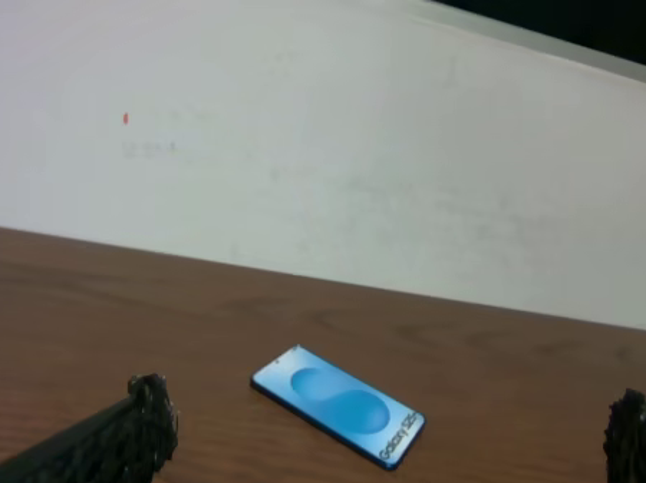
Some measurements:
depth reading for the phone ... 41.1 cm
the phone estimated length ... 15.1 cm
